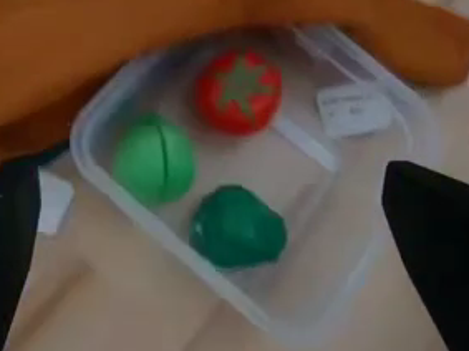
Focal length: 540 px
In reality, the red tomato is 5 centimeters wide.
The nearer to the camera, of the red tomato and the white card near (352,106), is the red tomato.
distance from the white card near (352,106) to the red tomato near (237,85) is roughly 11 centimeters
